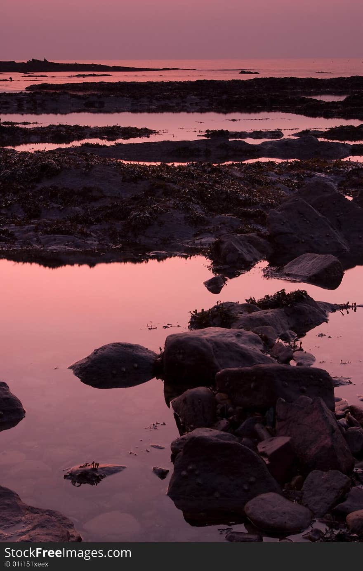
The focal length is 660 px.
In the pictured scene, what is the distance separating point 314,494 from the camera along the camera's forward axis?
917 centimetres

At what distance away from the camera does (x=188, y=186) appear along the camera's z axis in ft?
100

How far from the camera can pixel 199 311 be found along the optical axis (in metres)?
17.1

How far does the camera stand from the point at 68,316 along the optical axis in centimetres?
1675

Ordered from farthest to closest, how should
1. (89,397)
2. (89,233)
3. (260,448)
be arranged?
(89,233) → (89,397) → (260,448)

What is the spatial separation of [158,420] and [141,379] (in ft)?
6.19

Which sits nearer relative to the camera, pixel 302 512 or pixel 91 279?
pixel 302 512

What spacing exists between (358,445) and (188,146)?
137ft

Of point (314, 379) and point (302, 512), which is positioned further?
point (314, 379)

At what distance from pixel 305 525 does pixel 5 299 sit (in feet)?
39.5

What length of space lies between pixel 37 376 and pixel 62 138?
45.8 meters

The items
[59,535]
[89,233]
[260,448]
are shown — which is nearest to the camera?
[59,535]

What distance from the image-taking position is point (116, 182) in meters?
30.8

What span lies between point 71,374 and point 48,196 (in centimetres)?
1760

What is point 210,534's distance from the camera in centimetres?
862

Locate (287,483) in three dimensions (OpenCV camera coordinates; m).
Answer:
(1.53, 2.86, 9.60)

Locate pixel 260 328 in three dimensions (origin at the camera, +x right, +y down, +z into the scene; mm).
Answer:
(1799, 972, 15062)

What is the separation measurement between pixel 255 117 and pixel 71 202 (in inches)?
2159

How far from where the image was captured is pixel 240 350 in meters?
13.0

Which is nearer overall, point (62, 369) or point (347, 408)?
point (347, 408)

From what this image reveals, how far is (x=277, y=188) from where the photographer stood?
3359 cm

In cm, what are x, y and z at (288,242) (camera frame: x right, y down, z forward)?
(387, -156, 2414)

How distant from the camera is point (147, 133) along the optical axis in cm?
6009
